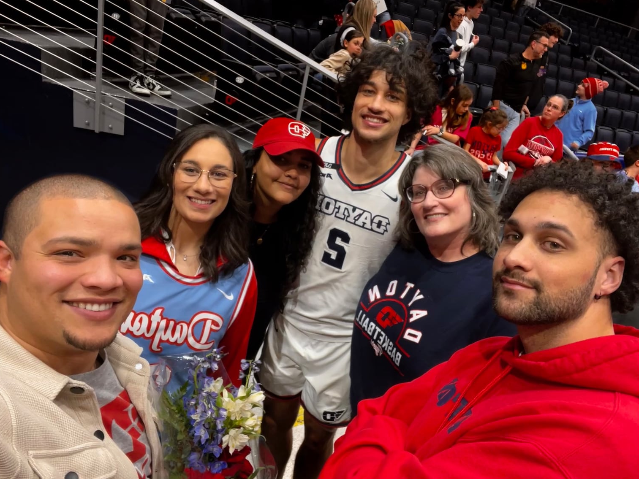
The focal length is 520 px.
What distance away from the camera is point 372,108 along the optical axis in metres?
2.16

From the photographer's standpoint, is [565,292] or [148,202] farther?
[148,202]

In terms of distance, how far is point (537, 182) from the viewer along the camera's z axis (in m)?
1.23

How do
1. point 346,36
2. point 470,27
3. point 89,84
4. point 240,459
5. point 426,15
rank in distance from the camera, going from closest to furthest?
point 240,459 → point 89,84 → point 346,36 → point 470,27 → point 426,15

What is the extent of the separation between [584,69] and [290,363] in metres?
11.7

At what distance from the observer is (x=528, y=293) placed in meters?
1.09

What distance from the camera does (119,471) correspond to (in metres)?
1.08

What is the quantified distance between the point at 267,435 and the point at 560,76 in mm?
10449

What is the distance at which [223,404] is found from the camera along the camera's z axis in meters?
1.24

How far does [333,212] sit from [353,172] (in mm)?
188

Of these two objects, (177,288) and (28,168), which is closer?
(177,288)

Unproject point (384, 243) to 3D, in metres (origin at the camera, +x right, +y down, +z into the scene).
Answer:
(0.27, 0.02, 2.13)

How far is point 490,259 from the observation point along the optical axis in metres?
1.74

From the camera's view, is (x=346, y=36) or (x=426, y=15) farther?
(x=426, y=15)

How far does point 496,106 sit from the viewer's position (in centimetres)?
556

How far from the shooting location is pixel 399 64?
7.26 ft

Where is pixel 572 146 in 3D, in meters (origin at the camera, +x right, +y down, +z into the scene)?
(3.22, -1.18, 6.56)

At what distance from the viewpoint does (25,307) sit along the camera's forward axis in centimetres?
105

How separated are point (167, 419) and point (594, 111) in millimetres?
6944

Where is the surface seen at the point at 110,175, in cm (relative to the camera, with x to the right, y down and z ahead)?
(-140, -43, 346)

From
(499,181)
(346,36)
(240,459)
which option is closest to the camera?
(240,459)

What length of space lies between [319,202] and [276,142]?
341mm

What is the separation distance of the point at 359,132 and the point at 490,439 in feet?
4.77
